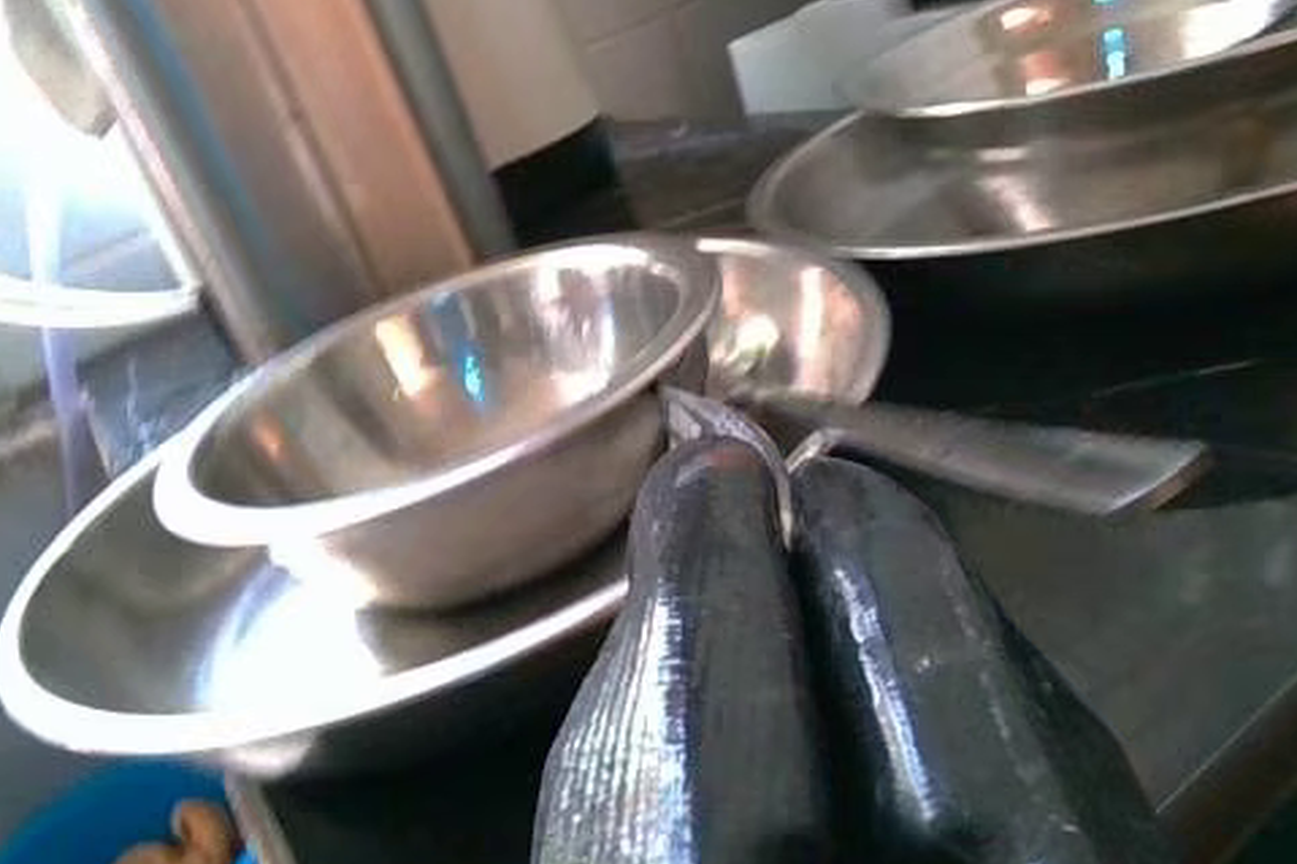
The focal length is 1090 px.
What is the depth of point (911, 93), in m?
0.295
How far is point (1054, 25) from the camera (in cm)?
29.9
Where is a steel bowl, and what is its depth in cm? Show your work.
Position in the image: (431, 505)
Edges: (190, 538), (702, 353)
Apparent size = √((702 - 190)² + (538 - 353)²) = 544 px
Physical size ≈ 9.3 cm
Depth = focal length × physical size / apparent size = 1090 × 9.3 / 544 = 18.6 cm
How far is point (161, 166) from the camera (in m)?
0.360
